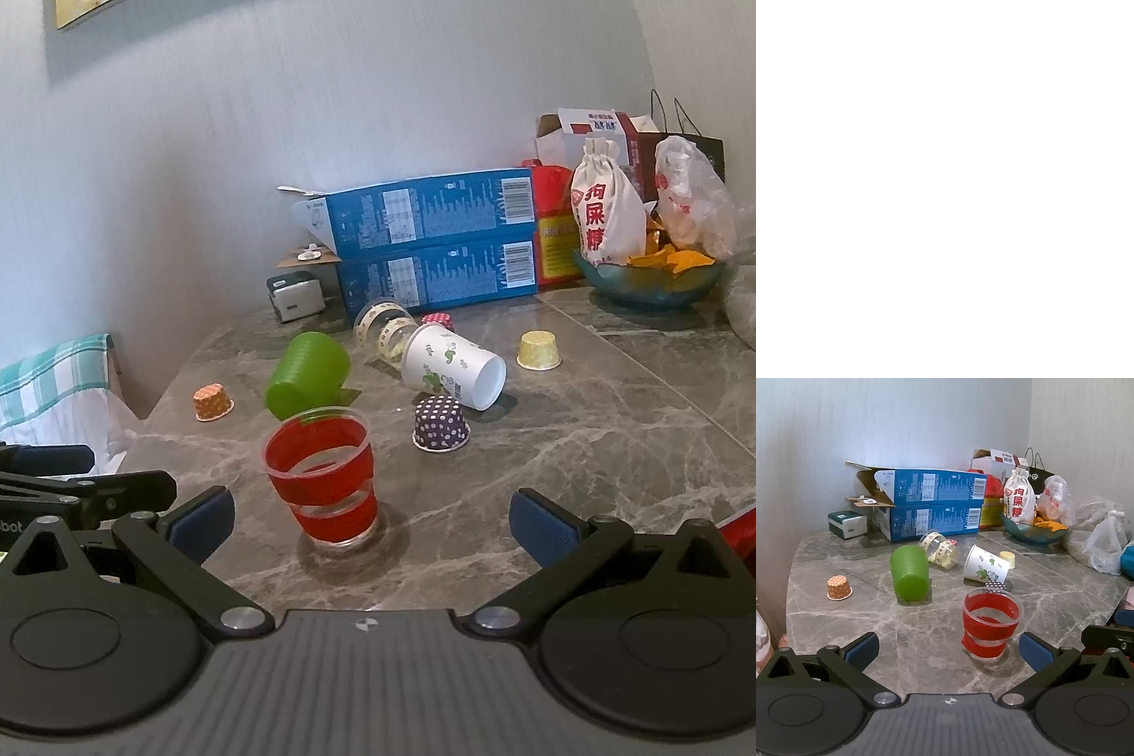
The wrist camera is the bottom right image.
[request] How far are the marble table seen at [861, 619] and the green cup seen at [909, 573] from each other?
A. 10 centimeters B. 3 centimeters C. 1 centimeter D. 5 centimeters
[reply] A. 10 centimeters
[request] How far are point [783, 518] and the white cloth bag seen at [1018, 500] from each other?
A. 78 centimeters B. 53 centimeters C. 113 centimeters
[reply] A. 78 centimeters
[request] How far are point [763, 576] and point [1052, 432] from each other?
A. 76 centimeters B. 146 centimeters
[reply] B. 146 centimeters
[request] How far are point [773, 537] and point [1005, 446] from each other?
A. 50 centimeters B. 531 centimeters C. 111 centimeters D. 242 centimeters
[reply] C. 111 centimeters
